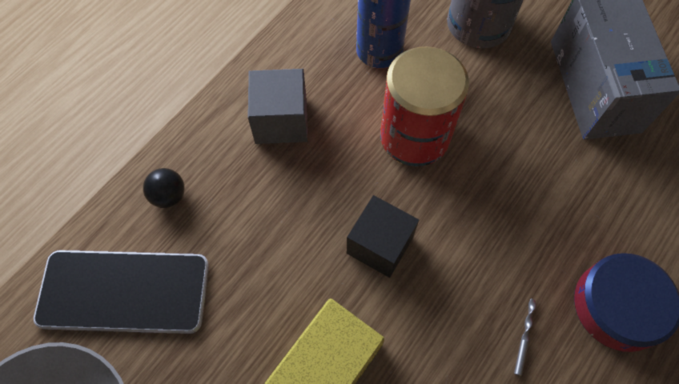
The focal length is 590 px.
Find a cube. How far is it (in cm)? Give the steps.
Location: (277, 106)
Edge pixels: (276, 70), (278, 143)
Apparent size = √((278 - 276)² + (143 - 70)²) = 73 px
Real size ≈ 7.5 cm
Distance from the camera = focal length · real size / apparent size = 590 · 7.5 / 73 = 60.6 cm
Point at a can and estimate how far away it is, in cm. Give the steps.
Location: (627, 302)
Edge pixels: (626, 253), (626, 351)
Apparent size = 351 - 253 = 98 px
Real size ≈ 8.7 cm
Distance from the camera = focal length · real size / apparent size = 590 · 8.7 / 98 = 52.4 cm
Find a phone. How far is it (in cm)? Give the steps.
Location: (122, 292)
Edge pixels: (40, 289), (205, 294)
Apparent size = √((205 - 40)² + (294 - 289)²) = 165 px
Real size ≈ 15.6 cm
Distance from the camera = focal length · real size / apparent size = 590 · 15.6 / 165 = 55.8 cm
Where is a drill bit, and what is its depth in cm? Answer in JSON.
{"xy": [524, 340], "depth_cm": 53.7}
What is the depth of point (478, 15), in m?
0.62
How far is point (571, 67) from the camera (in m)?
0.64
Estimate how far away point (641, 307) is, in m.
0.52
